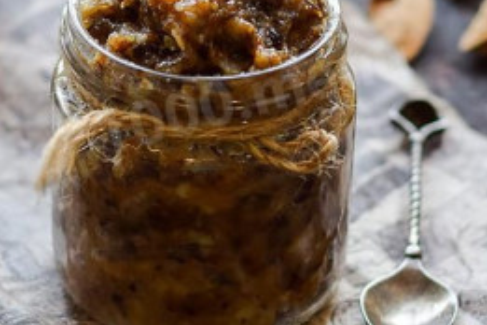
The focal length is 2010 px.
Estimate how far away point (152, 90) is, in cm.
39.1
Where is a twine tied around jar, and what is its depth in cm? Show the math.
Position in the image: (250, 135)
Edge pixels: (45, 146), (351, 120)
Size in pixels = sqrt((351 - 45)^2 + (146 - 120)^2) = 307 px
Real size ≈ 6.1 cm
Distance = focal length * real size / size in pixels = 2010 * 6.1 / 307 = 39.9 cm
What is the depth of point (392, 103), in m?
0.487
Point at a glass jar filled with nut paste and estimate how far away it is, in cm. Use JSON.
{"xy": [202, 141], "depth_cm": 39.6}
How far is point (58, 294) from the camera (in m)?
0.433
